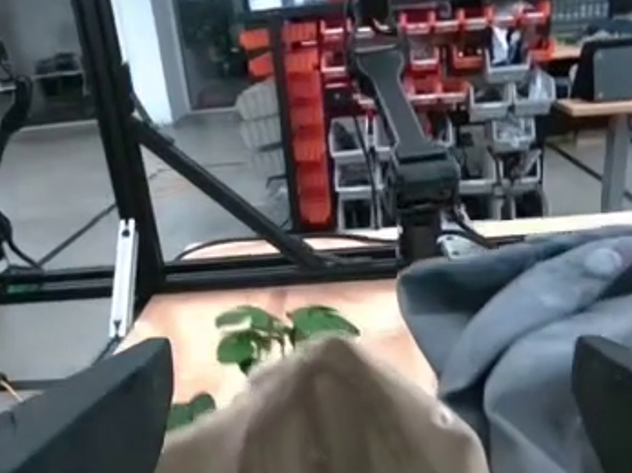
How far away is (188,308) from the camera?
2.442 ft

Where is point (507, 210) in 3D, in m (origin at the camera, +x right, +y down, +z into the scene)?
(0.786, -0.106, 2.420)

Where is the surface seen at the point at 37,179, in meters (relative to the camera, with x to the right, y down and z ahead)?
(-2.475, -0.506, 5.203)

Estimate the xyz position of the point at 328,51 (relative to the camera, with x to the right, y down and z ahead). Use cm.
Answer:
(5.5, -78.8, 254.4)

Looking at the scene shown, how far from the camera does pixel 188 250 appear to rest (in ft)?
2.981

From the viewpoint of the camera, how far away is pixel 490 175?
2390 millimetres

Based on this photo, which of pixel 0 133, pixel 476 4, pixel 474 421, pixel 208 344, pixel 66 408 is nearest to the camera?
pixel 66 408

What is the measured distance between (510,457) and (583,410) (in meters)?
0.173

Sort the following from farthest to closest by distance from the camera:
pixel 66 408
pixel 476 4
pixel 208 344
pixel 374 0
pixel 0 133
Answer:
pixel 476 4, pixel 374 0, pixel 0 133, pixel 208 344, pixel 66 408

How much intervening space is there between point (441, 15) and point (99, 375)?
7.838 ft

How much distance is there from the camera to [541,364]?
10.21 inches

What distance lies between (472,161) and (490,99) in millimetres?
264

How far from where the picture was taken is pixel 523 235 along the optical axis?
2.666ft

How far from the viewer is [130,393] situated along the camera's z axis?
0.085 metres

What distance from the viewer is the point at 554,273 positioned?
304 millimetres

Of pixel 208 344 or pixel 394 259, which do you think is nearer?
pixel 208 344

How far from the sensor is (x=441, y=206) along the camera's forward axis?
750 millimetres

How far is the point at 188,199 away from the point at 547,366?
4.216 metres

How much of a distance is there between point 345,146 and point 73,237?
2.188 m

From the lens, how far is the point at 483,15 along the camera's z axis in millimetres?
2227

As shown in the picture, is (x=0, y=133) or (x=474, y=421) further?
(x=0, y=133)

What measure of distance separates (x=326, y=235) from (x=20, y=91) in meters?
0.474

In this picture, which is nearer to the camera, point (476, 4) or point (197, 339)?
point (197, 339)
